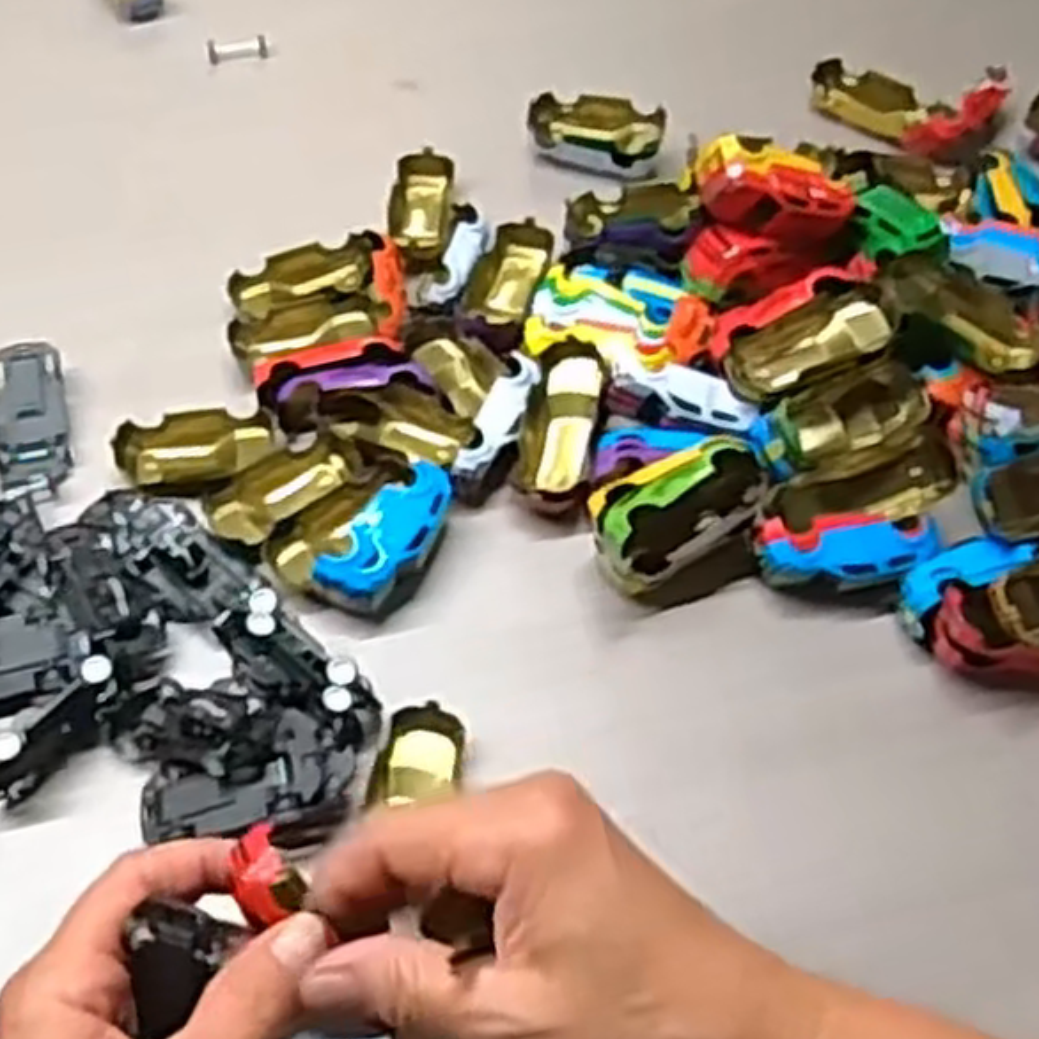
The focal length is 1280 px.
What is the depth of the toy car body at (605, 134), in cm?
61.3
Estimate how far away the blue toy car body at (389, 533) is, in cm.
47.7
